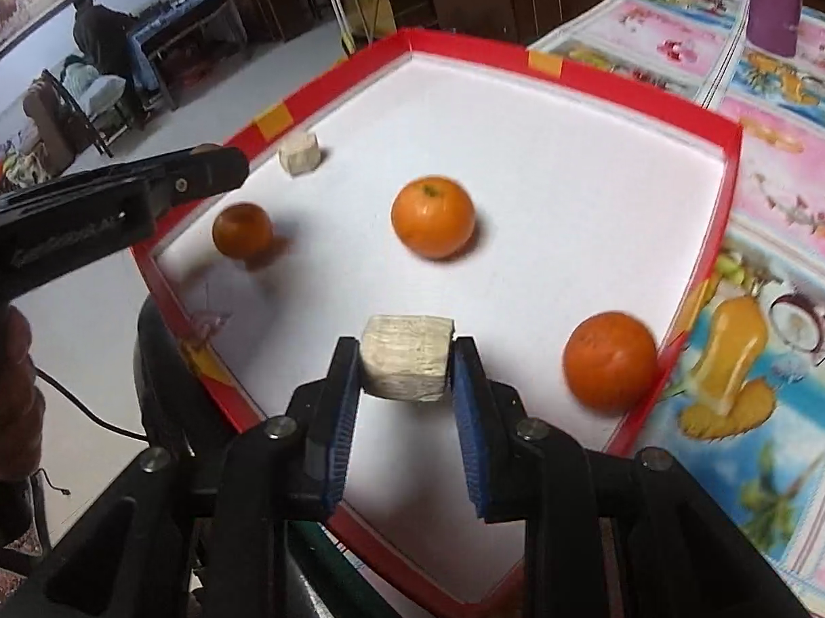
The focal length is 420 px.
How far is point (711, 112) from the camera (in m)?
0.177
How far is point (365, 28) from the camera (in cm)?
204.9
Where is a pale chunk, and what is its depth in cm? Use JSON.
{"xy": [298, 154], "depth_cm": 23.7}
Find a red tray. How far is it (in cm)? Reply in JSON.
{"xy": [630, 98], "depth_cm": 21.5}
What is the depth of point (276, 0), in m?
3.045
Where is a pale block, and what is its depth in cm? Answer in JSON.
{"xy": [407, 356], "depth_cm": 11.1}
